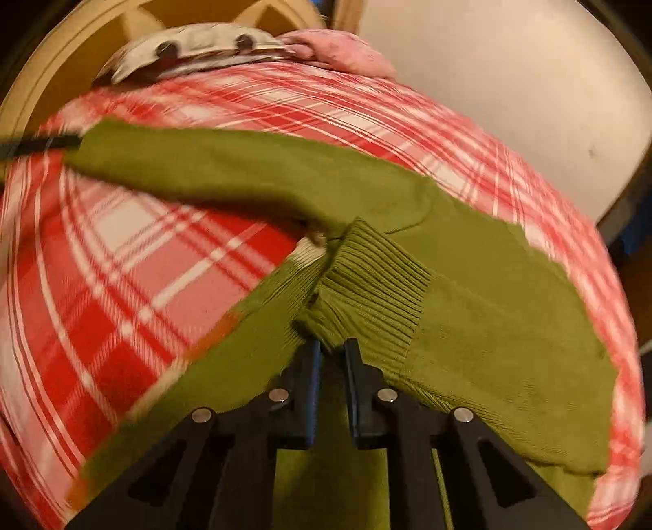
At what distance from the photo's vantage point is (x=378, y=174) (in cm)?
23.0

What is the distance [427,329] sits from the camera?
13.6 cm

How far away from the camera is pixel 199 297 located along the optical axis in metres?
0.120

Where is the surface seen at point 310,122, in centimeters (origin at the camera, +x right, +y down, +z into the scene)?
(-2.4, -21.2, 28.8)

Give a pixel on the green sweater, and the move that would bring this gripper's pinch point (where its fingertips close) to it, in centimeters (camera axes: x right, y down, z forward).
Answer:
(509, 326), offset (13.7, -0.1, 2.3)

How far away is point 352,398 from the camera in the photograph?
0.075m

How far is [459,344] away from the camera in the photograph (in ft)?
0.439

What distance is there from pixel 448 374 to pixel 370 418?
2.98 inches

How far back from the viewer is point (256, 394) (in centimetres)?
9.6

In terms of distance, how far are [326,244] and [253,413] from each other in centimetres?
10.9

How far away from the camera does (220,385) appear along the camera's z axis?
9.3cm

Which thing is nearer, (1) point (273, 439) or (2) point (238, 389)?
(1) point (273, 439)

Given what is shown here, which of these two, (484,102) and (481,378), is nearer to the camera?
(481,378)

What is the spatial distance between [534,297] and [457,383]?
149 mm

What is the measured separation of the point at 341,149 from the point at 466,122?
2.926ft

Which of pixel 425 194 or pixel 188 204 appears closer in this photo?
pixel 188 204

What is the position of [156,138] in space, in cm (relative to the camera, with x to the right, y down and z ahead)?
(-18.9, -15.7, 19.4)

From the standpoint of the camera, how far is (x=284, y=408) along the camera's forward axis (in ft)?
0.228
